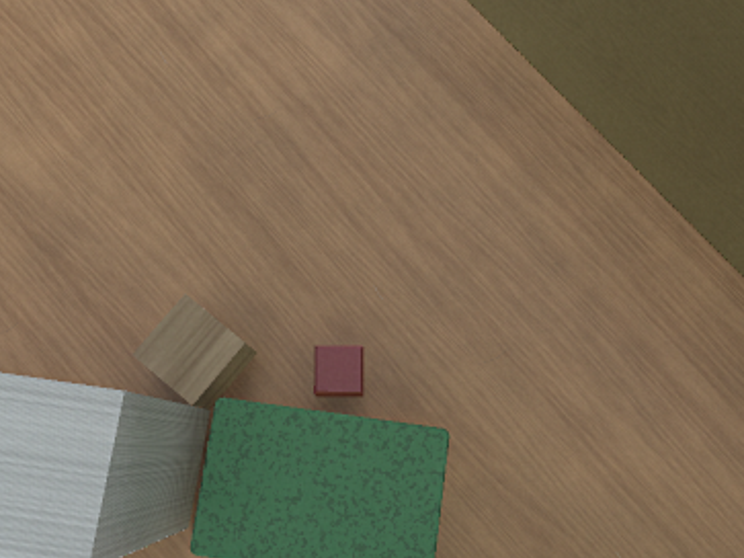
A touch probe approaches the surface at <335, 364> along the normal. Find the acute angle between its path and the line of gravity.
0°

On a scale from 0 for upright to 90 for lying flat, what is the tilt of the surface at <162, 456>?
0°

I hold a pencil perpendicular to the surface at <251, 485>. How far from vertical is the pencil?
0°

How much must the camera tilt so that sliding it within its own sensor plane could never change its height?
13°

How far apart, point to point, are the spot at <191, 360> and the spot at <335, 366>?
2.6 inches

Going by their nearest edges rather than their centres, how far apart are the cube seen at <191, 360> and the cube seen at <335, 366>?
1.2 inches

